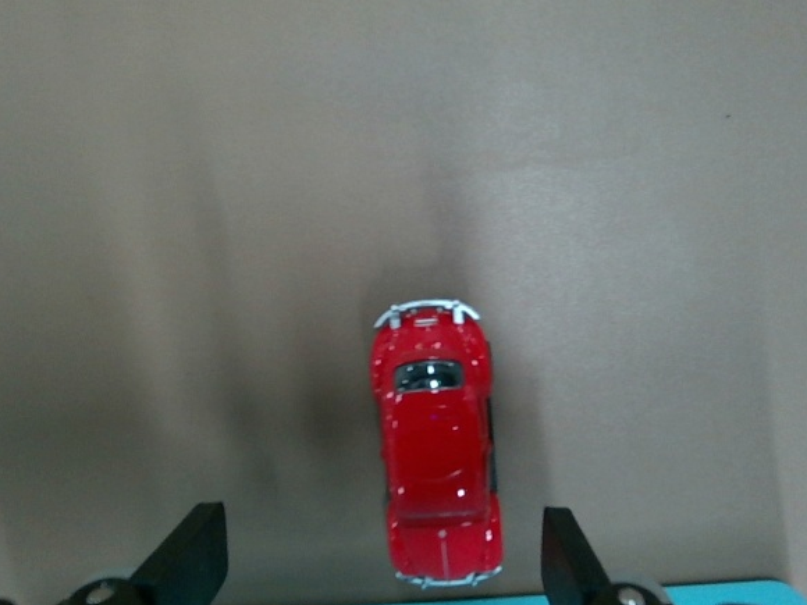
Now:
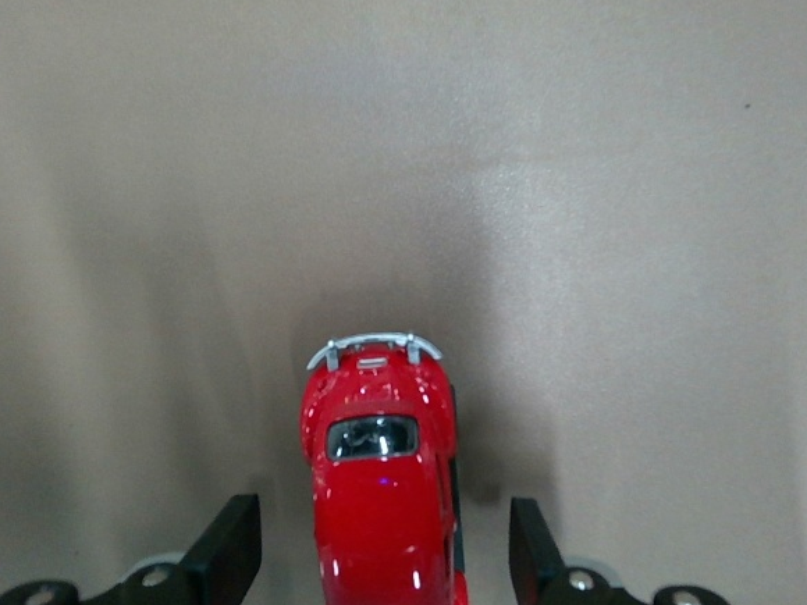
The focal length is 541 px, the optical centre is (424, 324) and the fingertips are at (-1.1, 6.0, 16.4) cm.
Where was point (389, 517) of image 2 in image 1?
[440, 439]
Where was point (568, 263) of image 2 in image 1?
[581, 244]
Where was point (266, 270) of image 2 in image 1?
[340, 250]
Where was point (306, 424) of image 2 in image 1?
[376, 368]
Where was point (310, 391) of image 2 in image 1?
[378, 343]
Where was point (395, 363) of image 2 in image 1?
[444, 323]
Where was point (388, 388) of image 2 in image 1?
[439, 341]
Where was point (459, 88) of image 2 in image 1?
[494, 105]
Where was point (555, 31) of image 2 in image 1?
[571, 59]
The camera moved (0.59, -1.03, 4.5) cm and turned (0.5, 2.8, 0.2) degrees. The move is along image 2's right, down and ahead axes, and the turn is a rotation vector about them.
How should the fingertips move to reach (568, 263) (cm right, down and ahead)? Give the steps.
Match in image 1: (581, 244)
Lens distortion: small
With the camera's turn undone = (581, 244) rotated by (-0.5, -2.8, -0.2) degrees = (552, 249)
Parallax in x = 552 - 568 = -16 px
Pixels from centre = 552 - 424 = 128 px
Depth = (focal length * move right - pixels from centre * move ahead) / parallax = (541 * 0.59 - 128 * 4.5) / (-16) = (319.19 - 576) / (-16) = -256.81 / (-16) = 16.1 cm
Right of the camera = (x - centre x) * depth / focal length = (568 - 424) * 16.1 / 541 = 4.3 cm
Down from the camera = (y - centre y) * depth / focal length = (263 - 324) * 16.1 / 541 = -1.8 cm
From the fingertips = (right, down, depth) - fingertips = (4.3, -1.8, 16.1) - (-1.1, 6.0, 16.4) = (5.4, -7.8, -0.3) cm
Between the fingers? no
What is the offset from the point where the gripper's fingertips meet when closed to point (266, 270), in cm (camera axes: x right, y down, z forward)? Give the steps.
Match in image 1: (340, 250)
Lens distortion: small
With the camera's turn undone = (340, 250) rotated by (-0.5, -2.8, -0.2) degrees = (313, 255)
Parallax in x = 313 - 266 = 47 px
Pixels from centre = 313 - 424 = -111 px
Depth = (focal length * move right - pixels from centre * move ahead) / parallax = (541 * 0.59 - (-111) * 4.5) / 47 = (319.19 - (-499.5)) / 47 = 818.69 / 47 = 17.4 cm
Right of the camera = (x - centre x) * depth / focal length = (266 - 424) * 17.4 / 541 = -5.1 cm
Down from the camera = (y - centre y) * depth / focal length = (270 - 324) * 17.4 / 541 = -1.7 cm
From the fingertips = (right, down, depth) - fingertips = (-5.1, -1.7, 17.4) - (-1.1, 6.0, 16.4) = (-4.0, -7.7, 1.0) cm
Between the fingers? no
